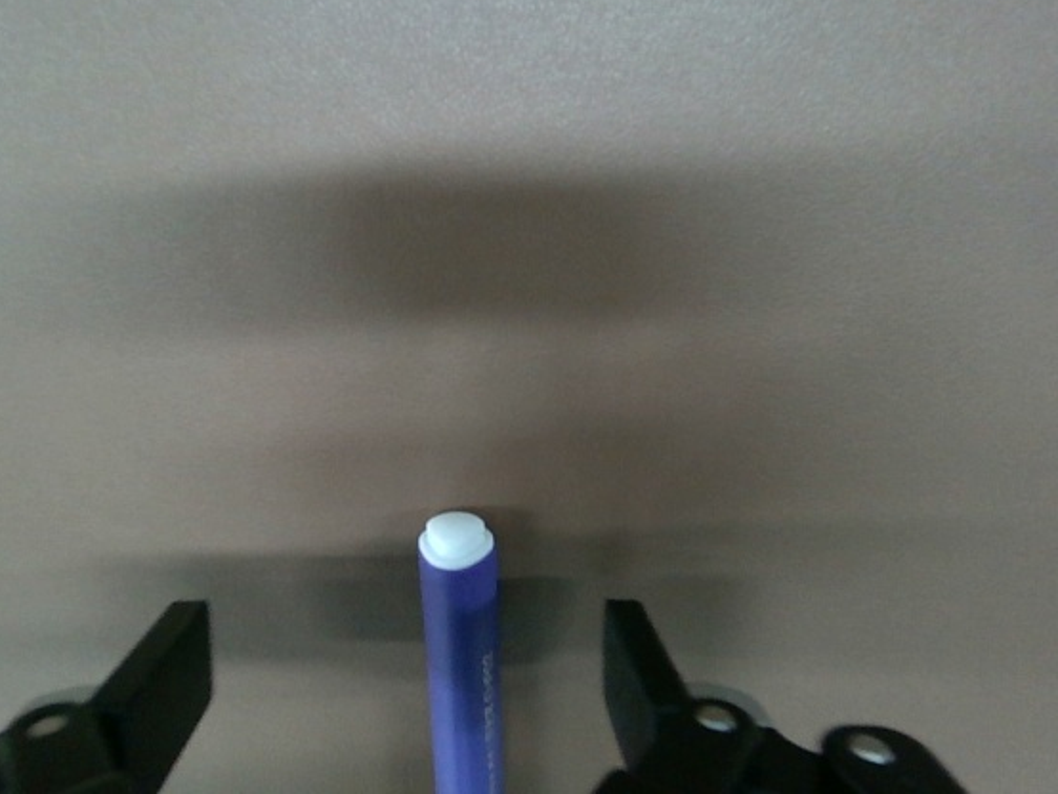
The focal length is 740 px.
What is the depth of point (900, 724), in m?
0.158
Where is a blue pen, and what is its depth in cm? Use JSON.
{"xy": [461, 661], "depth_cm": 15.0}
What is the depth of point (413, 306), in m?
0.140
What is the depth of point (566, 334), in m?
0.139
